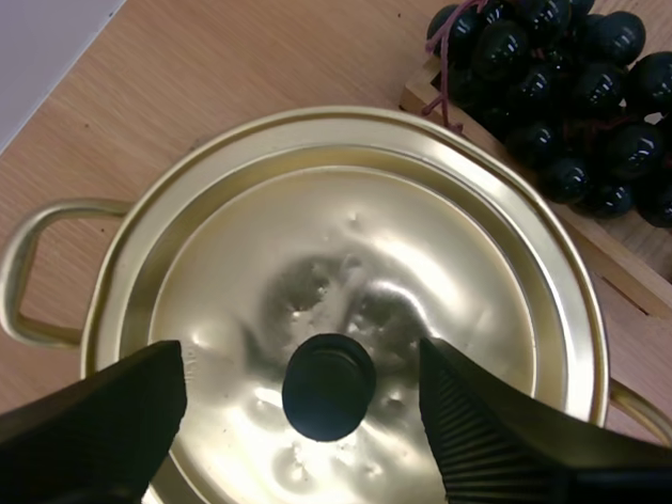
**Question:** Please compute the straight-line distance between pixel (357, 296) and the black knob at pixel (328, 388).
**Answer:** The distance is about 3.5 cm.

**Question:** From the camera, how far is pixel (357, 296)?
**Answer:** Around 13.4 cm.

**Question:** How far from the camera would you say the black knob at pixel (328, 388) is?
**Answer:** Around 10.8 cm.

